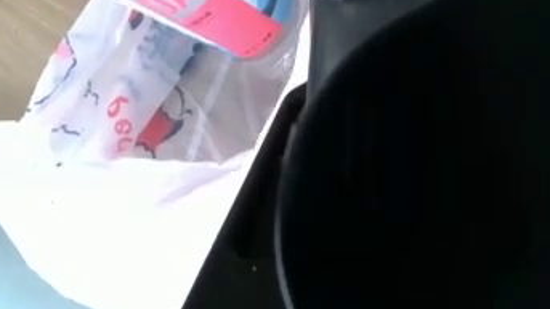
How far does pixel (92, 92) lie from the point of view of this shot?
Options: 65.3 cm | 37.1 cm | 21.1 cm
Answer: 37.1 cm
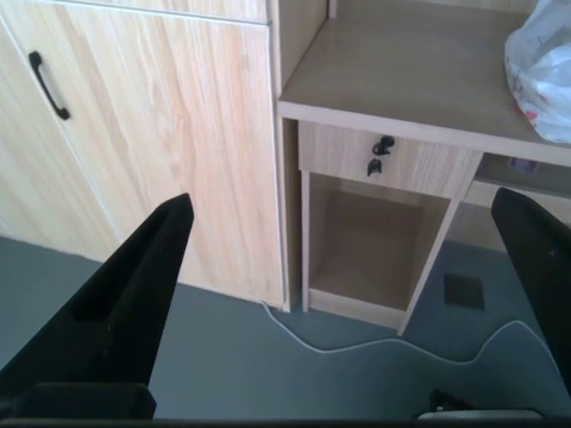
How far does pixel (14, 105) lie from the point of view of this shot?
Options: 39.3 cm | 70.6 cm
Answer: 70.6 cm
